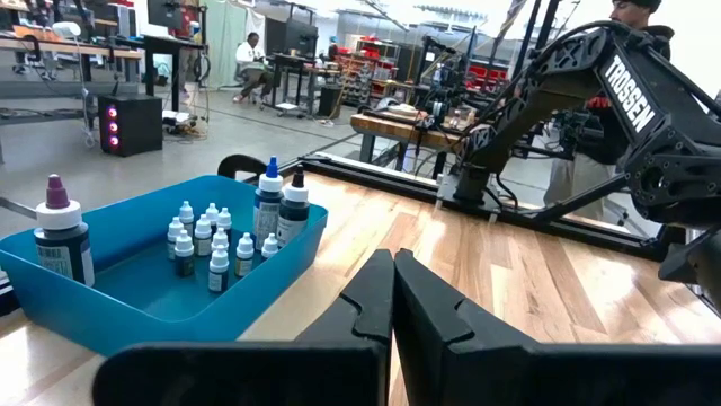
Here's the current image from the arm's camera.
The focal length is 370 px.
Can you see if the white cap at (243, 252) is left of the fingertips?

Yes

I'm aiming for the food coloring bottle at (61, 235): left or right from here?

Left

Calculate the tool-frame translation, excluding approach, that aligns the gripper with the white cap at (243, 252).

Left by 14.3 centimeters, down by 13.0 centimeters

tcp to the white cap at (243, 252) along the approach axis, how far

~26.5 centimeters

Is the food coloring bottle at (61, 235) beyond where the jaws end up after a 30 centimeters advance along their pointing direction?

No

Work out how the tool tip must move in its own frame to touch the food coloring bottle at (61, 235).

Left by 25.3 centimeters, down by 6.5 centimeters, forward by 16.7 centimeters

